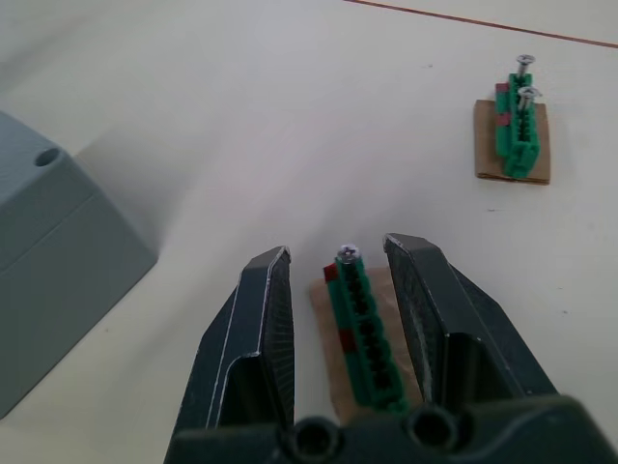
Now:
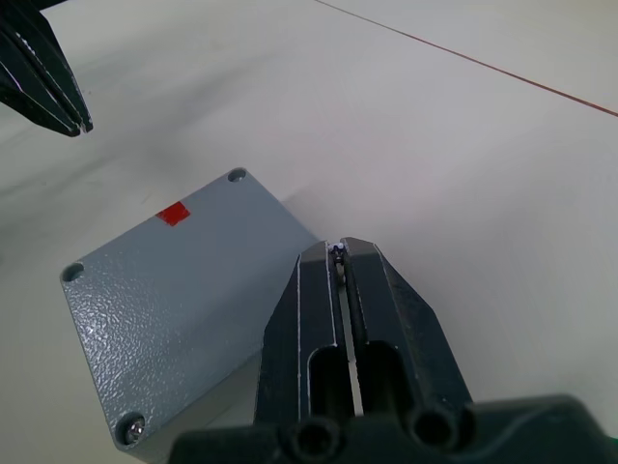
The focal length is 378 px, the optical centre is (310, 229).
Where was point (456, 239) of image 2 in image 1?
[257, 112]
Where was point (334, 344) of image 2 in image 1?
on the gripper
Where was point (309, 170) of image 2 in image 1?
[112, 87]
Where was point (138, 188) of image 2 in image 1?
out of view
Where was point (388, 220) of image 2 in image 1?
[192, 112]
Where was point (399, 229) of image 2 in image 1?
[202, 117]
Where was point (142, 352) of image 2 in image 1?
out of view
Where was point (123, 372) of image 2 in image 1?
out of view
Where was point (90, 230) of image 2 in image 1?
out of view
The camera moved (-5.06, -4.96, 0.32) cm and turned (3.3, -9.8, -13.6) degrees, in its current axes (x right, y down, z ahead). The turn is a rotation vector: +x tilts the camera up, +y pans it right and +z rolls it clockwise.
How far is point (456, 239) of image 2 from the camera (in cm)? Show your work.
Match in image 1: (257, 112)
Lens distortion: small
Without the rotation = (257, 112) rotated by (-3.3, 9.8, 13.6) degrees = (348, 134)
Parallax in x = 348 - 456 = -108 px
Pixels from centre = 348 - 310 = 38 px
Depth = (focal length * move right - pixels from centre * move ahead) / parallax = (378 * (-5.06) - 38 * 0.32) / (-108) = (-1912.68 - 12.16) / (-108) = -1924.84 / (-108) = 17.8 cm
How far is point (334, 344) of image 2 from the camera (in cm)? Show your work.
Match in image 1: it moves with the camera, so can't triangulate
Depth by eye ~ 6.6 cm
